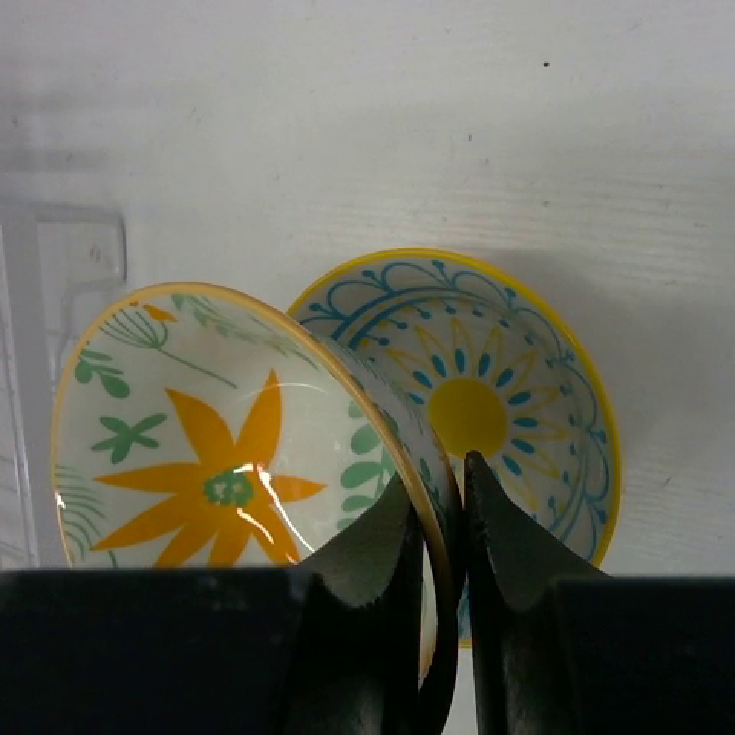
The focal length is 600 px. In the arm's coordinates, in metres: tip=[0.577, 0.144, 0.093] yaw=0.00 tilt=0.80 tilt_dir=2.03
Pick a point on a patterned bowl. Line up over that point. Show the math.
Patterned bowl: pixel (525, 406)
Where the gripper would land: (526, 400)
Offset right in the picture ≈ -0.001 m
Offset up in the picture ≈ -0.003 m
Picture right, in the arm's axes = (cos(yaw), sin(yaw)) = (cos(0.00), sin(0.00)) = (1.000, 0.000)
Picture up, in the arm's axes = (-sin(yaw), cos(yaw)) = (0.000, 1.000)
Move = offset right × picture right + offset up × picture up = -0.001 × (1.000, 0.000) + (-0.003) × (0.000, 1.000) = (-0.001, -0.003) m
New position = tip + move = (0.577, 0.144) + (-0.001, -0.003) = (0.576, 0.141) m
Length of the move = √((-0.001)² + (-0.003)²) = 0.003 m
Lined up already (within 0.02 m)? 0.003 < 0.02, so yes
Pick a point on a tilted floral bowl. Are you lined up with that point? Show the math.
Tilted floral bowl: pixel (204, 460)
Where the gripper would land: (526, 400)
Offset right in the picture ≈ -0.068 m
Offset up in the picture ≈ -0.008 m
Picture right, in the arm's axes = (cos(yaw), sin(yaw)) = (cos(0.00), sin(0.00)) = (1.000, 0.000)
Picture up, in the arm's axes = (-sin(yaw), cos(yaw)) = (0.000, 1.000)
Move = offset right × picture right + offset up × picture up = -0.068 × (1.000, 0.000) + (-0.008) × (0.000, 1.000) = (-0.068, -0.008) m
New position = tip + move = (0.577, 0.144) + (-0.068, -0.008) = (0.509, 0.136) m
Length of the move = √((-0.068)² + (-0.008)²) = 0.068 m
Lined up (within 0.02 m)? 0.068 ≥ 0.02, so no
